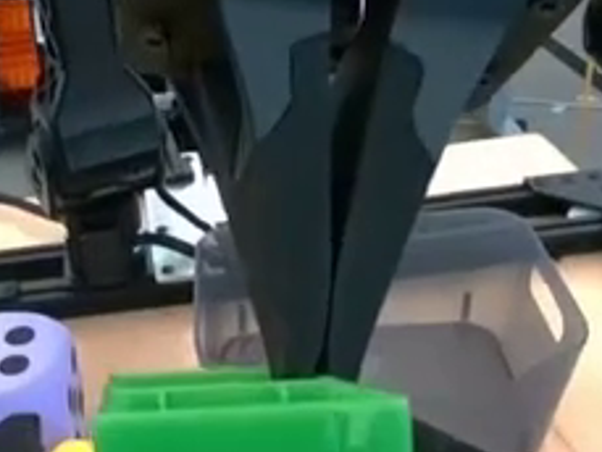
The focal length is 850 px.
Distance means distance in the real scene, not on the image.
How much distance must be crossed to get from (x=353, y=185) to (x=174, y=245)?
480 millimetres

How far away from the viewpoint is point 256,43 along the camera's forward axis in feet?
0.425

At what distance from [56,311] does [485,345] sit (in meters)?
0.285

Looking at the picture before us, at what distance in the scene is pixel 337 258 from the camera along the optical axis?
128mm

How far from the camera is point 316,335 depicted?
0.410ft

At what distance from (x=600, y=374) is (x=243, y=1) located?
1.537 ft

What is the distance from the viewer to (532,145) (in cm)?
78.2

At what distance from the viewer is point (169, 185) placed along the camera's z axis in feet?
2.236

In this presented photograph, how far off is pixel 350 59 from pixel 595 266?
1.727 feet

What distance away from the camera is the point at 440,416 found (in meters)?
0.497

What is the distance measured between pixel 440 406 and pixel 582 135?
230.7cm

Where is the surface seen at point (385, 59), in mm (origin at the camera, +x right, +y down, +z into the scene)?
(11, -24, 134)

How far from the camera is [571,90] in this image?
9.686 ft

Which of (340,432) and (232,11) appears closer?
(340,432)

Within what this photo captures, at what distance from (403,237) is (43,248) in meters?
0.546

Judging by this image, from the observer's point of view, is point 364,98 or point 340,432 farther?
point 364,98

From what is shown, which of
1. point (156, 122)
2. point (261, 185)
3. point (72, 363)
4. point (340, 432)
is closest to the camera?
point (340, 432)

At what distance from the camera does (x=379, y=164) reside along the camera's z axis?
13.1 centimetres

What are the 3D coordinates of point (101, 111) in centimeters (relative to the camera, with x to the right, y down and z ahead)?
(-12.5, -7.1, 52.2)

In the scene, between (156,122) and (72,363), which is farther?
(156,122)

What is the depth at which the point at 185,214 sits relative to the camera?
0.626 meters

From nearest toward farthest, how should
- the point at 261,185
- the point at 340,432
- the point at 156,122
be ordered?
the point at 340,432 < the point at 261,185 < the point at 156,122

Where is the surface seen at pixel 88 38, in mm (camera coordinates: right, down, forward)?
(-129, -113, 507)
